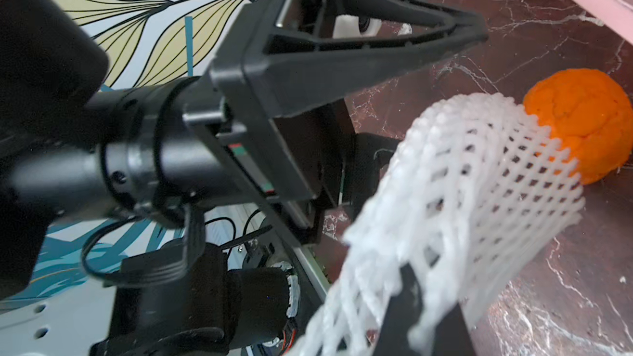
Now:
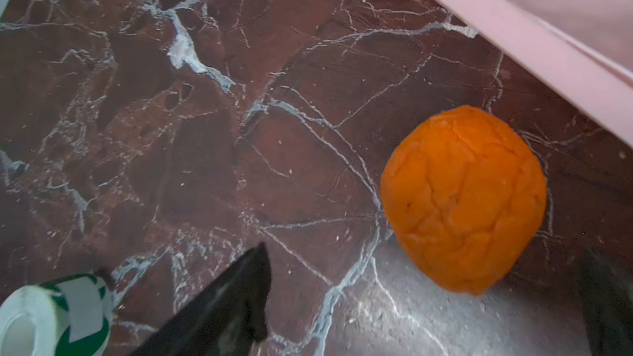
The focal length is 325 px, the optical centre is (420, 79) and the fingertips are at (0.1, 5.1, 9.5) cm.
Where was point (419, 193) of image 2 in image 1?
[545, 106]
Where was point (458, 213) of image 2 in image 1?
[566, 122]
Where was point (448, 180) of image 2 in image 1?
[566, 103]
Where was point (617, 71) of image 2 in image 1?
out of view
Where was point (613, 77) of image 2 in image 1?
out of view
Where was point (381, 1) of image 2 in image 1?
[534, 1]
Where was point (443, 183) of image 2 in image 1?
[562, 104]
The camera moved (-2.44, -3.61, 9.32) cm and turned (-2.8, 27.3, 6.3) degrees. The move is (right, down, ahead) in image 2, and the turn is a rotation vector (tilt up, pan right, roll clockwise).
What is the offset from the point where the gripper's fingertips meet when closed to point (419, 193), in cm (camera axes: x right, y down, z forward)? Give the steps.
Match in image 1: (545, 106)
Lens distortion: small
Without the rotation = (545, 106) rotated by (2.8, -27.3, -6.3) degrees = (386, 84)
Disparity in y = 84 − 193 = -109 px
Pixels from centre = 84 − 79 = 5 px
Depth = (focal length × move down − pixels from centre × move ahead) ÷ disparity = (325 × (-3.61) − 5 × 9.32) ÷ (-109) = (-1173.25 − 46.6) ÷ (-109) = -1219.85 ÷ (-109) = 11.2 cm
Right of the camera ≈ 0.0 cm
Down from the camera ≈ 3.7 cm
From the fingertips = (right, down, depth) − fingertips = (0.0, 3.7, 11.2) − (0.1, 5.1, 9.5) = (-0.1, -1.4, 1.7) cm
Would the fingertips close on that exact spot? no
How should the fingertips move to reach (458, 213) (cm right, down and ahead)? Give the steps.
Match in image 1: (566, 122)
Lens distortion: small
Without the rotation = (566, 122) rotated by (2.8, -27.3, -6.3) degrees = (405, 96)
Disparity in y = 96 − 213 = -117 px
Pixels from centre = 96 − 79 = 17 px
Depth = (focal length × move down − pixels from centre × move ahead) ÷ disparity = (325 × (-3.61) − 17 × 9.32) ÷ (-117) = (-1173.25 − 158.44) ÷ (-117) = -1331.69 ÷ (-117) = 11.4 cm
Right of the camera ≈ 1.3 cm
Down from the camera ≈ 4.4 cm
From the fingertips = (right, down, depth) − fingertips = (1.3, 4.4, 11.4) − (0.1, 5.1, 9.5) = (1.2, -0.7, 1.9) cm
Would the fingertips close on that exact spot? no
